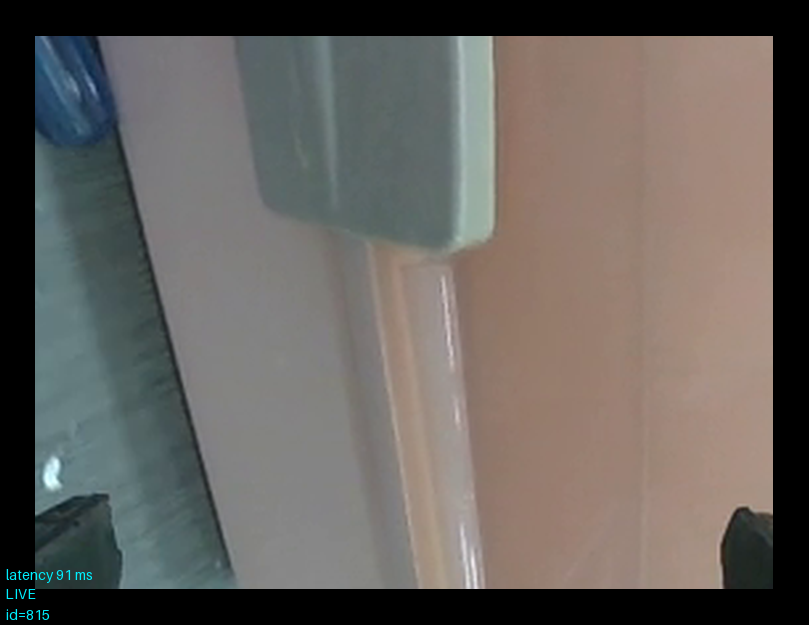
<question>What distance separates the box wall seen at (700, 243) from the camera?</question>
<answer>18.5 centimetres</answer>
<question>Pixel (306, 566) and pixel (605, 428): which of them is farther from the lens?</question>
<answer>Pixel (306, 566)</answer>
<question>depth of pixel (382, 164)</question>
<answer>17.7 centimetres</answer>
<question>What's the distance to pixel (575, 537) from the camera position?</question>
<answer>22.3 centimetres</answer>
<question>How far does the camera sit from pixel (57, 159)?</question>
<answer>26.4 centimetres</answer>
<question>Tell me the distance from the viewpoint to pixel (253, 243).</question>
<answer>23.2 centimetres</answer>
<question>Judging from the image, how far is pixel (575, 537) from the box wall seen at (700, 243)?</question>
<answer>7.4 centimetres</answer>
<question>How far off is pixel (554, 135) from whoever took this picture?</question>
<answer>19.1 centimetres</answer>
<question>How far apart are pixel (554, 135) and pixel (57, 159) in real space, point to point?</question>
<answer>13.5 centimetres</answer>
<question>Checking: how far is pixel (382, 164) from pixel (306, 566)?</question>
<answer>13.9 centimetres</answer>
